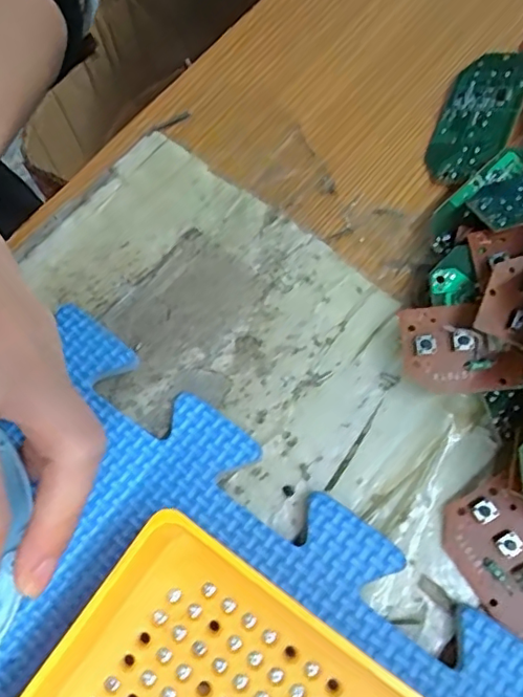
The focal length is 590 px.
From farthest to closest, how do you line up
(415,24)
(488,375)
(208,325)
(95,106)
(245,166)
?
(95,106)
(415,24)
(245,166)
(208,325)
(488,375)

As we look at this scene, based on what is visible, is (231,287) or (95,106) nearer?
(231,287)

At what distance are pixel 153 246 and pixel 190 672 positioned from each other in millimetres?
147

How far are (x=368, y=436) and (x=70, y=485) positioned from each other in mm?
100

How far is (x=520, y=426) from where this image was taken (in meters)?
0.19

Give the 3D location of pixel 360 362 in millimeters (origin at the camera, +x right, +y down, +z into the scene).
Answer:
(35, 5, 210)

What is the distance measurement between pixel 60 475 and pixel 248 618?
0.07 metres

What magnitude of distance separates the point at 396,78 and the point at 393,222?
67 millimetres

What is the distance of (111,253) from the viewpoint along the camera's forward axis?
22.6cm

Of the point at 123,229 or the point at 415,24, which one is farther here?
the point at 415,24

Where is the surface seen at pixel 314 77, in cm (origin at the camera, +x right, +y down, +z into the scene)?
(2.3, -11.7, 25.8)

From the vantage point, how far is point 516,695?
0.540 feet

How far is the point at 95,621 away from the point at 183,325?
10.4 centimetres

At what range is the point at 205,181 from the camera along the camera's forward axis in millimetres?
238

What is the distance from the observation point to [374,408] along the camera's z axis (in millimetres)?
203

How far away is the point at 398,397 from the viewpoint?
0.20 m

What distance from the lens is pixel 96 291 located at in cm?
22.2

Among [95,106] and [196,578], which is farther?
[95,106]

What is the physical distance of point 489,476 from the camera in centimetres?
19.1

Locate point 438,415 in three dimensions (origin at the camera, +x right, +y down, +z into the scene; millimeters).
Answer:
(60, 23, 202)

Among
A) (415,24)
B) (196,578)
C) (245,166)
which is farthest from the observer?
(415,24)

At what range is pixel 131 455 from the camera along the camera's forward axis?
0.19 meters

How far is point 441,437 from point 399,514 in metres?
0.03
